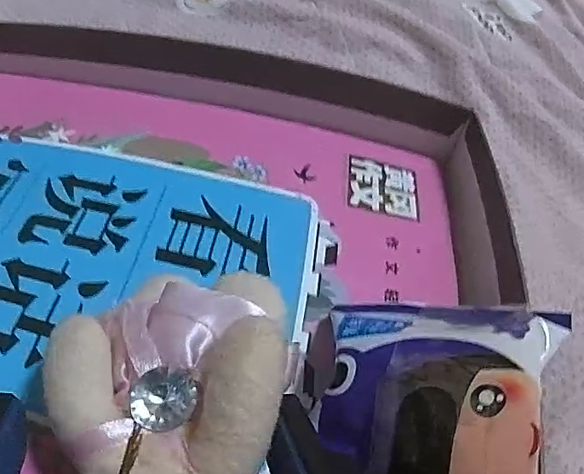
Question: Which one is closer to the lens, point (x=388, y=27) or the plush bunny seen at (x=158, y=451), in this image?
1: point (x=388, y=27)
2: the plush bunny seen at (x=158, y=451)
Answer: 2

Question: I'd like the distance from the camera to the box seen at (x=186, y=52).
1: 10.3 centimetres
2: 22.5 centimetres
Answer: 2

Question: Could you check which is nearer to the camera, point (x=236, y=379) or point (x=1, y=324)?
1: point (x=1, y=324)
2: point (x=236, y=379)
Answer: 2

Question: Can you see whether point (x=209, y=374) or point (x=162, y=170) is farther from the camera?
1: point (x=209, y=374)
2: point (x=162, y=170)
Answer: 2

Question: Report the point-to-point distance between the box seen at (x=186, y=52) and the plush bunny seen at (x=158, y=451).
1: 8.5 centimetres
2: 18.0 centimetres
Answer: 2

